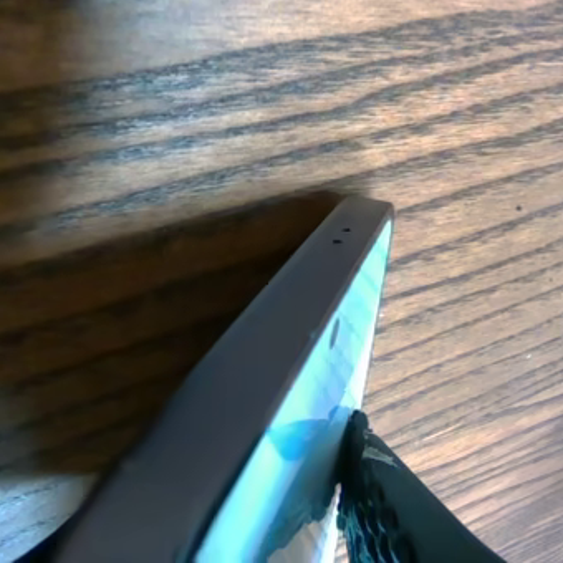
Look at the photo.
Input: How much left-right adjustment before the fingers are lined up with the phone at column 285, row 340 in millimeters?
Output: Right 3 mm.
Input: How much distance separates the camera from the phone at column 285, row 340 in millimeters?
Output: 66 mm.
